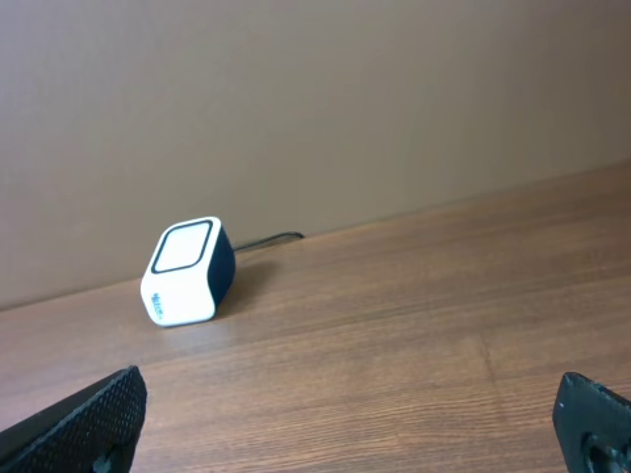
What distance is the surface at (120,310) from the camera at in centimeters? Looks like 61.8 cm.
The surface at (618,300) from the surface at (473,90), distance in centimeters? I get 31.8 cm.
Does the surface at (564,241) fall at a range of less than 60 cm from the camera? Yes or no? Yes.
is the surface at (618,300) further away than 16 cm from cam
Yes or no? Yes.
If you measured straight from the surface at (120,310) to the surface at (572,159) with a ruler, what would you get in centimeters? Close to 66.5 cm.
